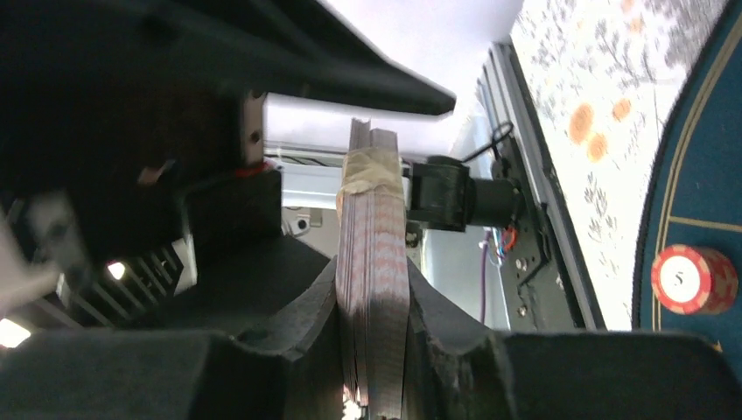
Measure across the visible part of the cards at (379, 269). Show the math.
Physical span ~ 1.8 cm
Edges: (336, 269), (407, 269)
Span in pixels = 407 - 336 = 71 px
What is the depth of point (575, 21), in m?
0.395
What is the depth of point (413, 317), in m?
0.084
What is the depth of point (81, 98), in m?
0.109
